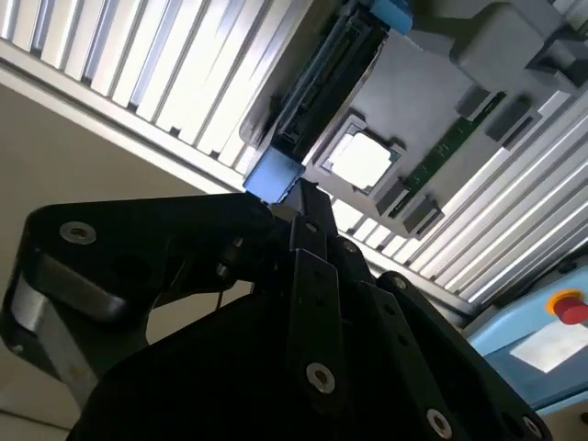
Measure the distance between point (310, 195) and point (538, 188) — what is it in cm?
29.9

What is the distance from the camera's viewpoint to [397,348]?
0.08 meters

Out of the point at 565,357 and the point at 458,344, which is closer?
the point at 458,344

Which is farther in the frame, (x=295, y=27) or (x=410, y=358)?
(x=295, y=27)

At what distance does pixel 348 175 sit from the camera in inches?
12.85

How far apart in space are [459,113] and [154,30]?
257 millimetres

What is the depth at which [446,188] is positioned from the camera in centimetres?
34.5

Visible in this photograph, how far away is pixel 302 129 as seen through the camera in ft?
0.55

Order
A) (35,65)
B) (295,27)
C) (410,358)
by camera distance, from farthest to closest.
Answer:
1. (35,65)
2. (295,27)
3. (410,358)

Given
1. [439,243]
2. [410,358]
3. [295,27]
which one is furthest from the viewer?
[439,243]

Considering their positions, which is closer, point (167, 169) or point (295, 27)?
point (295, 27)

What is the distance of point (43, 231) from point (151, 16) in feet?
0.89

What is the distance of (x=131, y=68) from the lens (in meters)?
0.30

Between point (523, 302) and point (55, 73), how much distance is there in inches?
19.74

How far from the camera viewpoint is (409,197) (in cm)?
32.5

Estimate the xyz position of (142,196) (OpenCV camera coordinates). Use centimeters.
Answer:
(-15.2, -2.3, 37.0)

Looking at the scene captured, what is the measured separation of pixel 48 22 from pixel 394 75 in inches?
11.01

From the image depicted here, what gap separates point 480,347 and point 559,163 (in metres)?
0.22

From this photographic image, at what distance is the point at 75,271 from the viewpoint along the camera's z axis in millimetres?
66

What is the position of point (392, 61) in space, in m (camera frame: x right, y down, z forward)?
(0.079, -0.124, 0.286)

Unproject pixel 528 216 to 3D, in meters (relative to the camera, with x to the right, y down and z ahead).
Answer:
(0.239, -0.002, 0.364)

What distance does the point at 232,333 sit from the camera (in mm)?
76

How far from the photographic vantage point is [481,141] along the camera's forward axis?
319 millimetres
